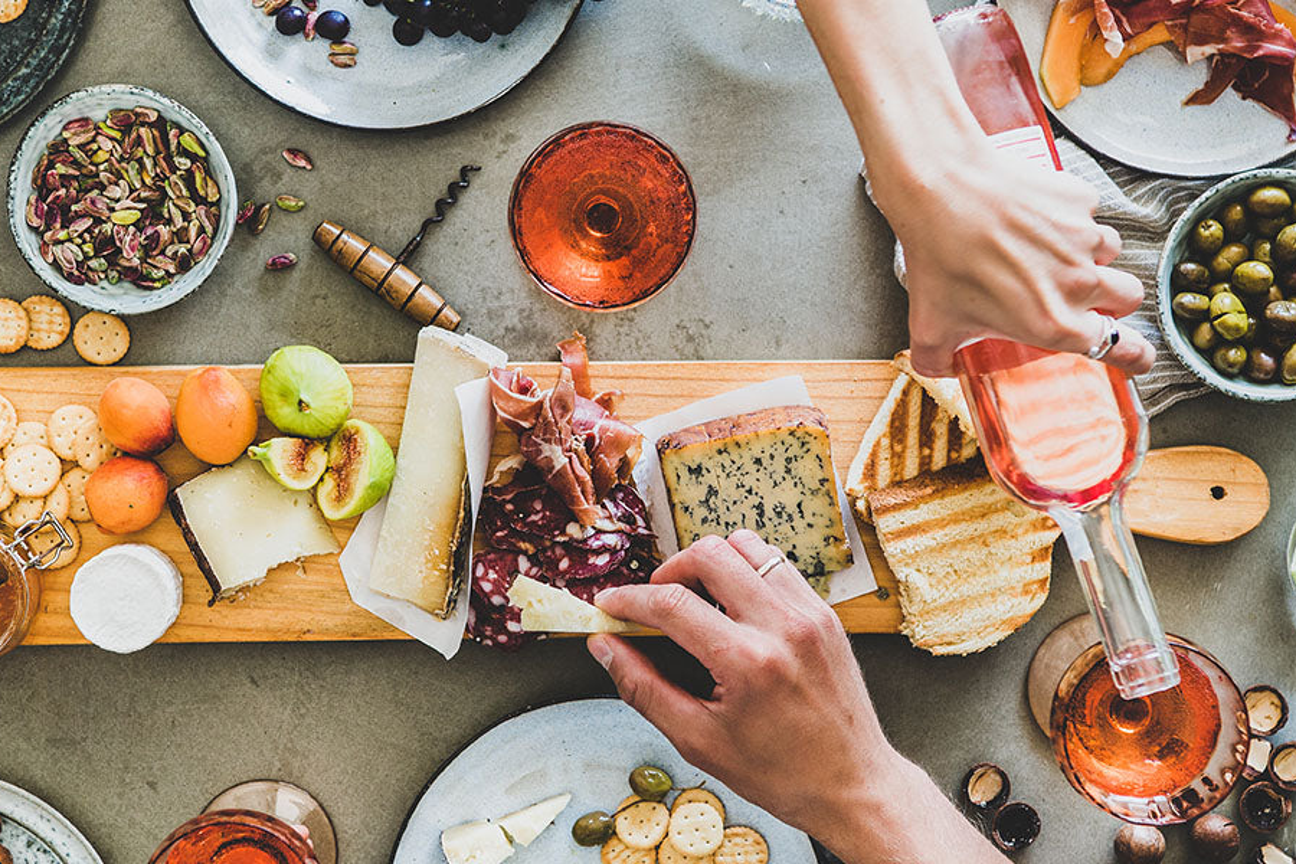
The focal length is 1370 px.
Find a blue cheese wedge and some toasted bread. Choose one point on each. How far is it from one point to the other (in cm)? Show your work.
Blue cheese wedge: pixel (761, 486), depth ≈ 66.4 cm
Toasted bread: pixel (962, 556), depth ≈ 66.6 cm
Difference across the image ≈ 10.4 cm
Depth difference = 66.6 − 66.4 = 0.2 cm
Straight-line distance = √(difference across the image² + depth difference²) = √(10.4² + 0.2²) = 10.4 cm
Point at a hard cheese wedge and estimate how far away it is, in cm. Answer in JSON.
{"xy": [428, 475], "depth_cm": 66.9}
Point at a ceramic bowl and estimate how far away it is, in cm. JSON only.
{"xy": [97, 111], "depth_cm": 66.7}
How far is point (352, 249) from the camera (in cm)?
68.4
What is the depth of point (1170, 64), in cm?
68.0
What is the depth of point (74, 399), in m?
0.684
